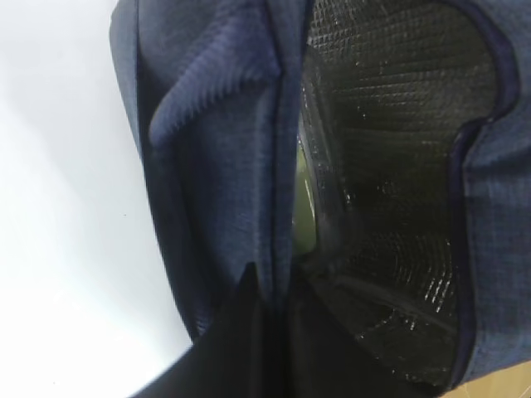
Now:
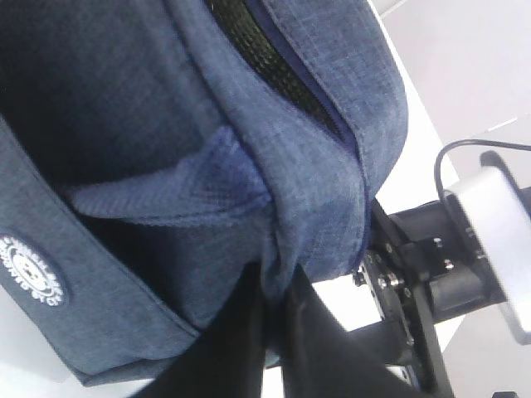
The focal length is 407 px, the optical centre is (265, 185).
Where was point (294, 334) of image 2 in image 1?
on the gripper
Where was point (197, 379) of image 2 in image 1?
on the gripper
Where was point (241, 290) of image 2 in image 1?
on the gripper
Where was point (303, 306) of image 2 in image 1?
on the gripper
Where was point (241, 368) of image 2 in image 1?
on the gripper
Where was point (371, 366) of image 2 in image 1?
on the gripper
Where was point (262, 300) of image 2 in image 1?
on the gripper
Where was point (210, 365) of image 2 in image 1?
on the gripper
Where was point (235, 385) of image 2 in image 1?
on the gripper
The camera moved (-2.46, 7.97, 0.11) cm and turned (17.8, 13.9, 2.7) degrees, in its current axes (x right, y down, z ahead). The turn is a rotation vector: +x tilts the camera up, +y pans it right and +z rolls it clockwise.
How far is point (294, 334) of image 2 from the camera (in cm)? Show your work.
Same point in image 1: it moves with the camera, so can't triangulate
Depth ≈ 8.2 cm
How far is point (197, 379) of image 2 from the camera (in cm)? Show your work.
Same point in image 1: it moves with the camera, so can't triangulate
Depth ≈ 6.5 cm
